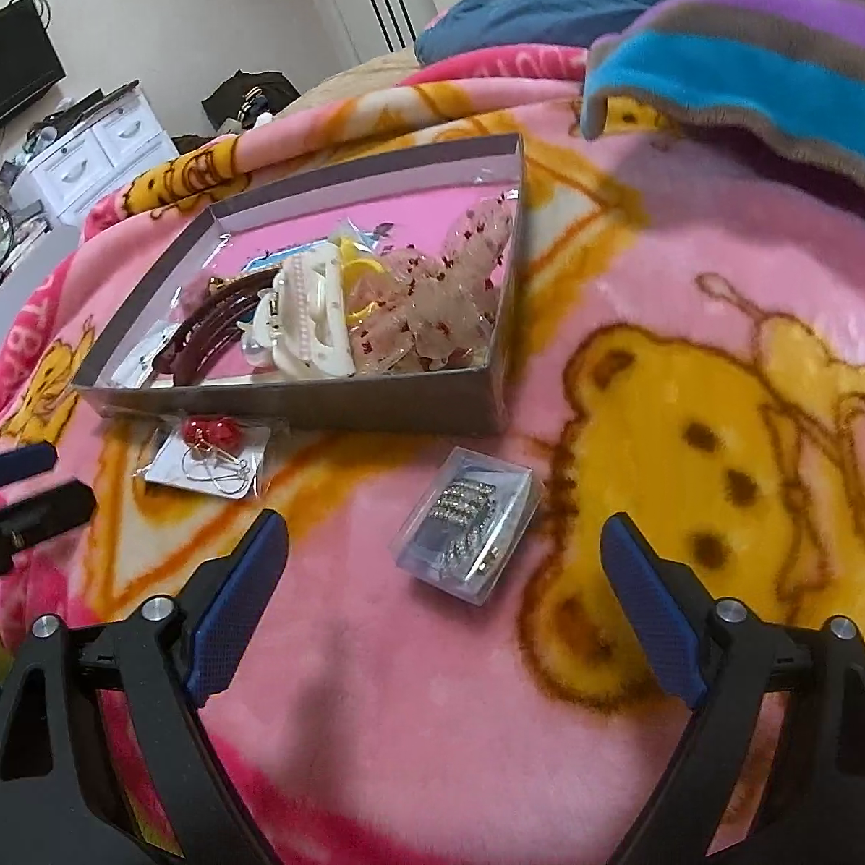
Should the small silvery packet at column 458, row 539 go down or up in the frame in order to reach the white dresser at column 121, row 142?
Up.

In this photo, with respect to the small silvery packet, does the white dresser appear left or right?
Left.

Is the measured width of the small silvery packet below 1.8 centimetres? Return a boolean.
False

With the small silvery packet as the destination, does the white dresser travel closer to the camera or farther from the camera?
Closer.

